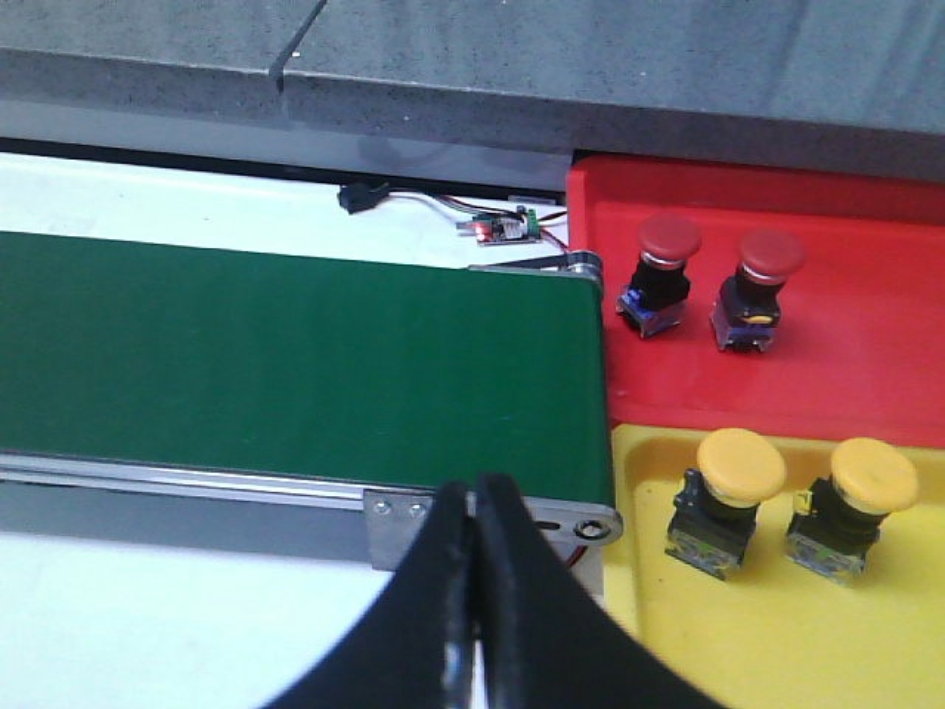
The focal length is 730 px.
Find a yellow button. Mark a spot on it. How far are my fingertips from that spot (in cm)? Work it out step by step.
Where the fingertips would meet: pixel (486, 537), depth ≈ 11.7 cm
Yellow button: pixel (740, 466), depth ≈ 32.3 cm
Ahead = object depth − fingertip depth = 32.3 − 11.7 = 20.6 cm
Right of the fingertips ≈ 11.7 cm
Down from the fingertips ≈ 2.5 cm
Distance = √(ahead² + right² + down²) = √(20.6² + 11.7² + 2.5²) = 23.8 cm
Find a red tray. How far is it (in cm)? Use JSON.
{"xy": [851, 368], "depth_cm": 46.5}
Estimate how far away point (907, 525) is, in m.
0.39
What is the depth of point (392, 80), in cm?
52.3
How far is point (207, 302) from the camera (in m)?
0.39
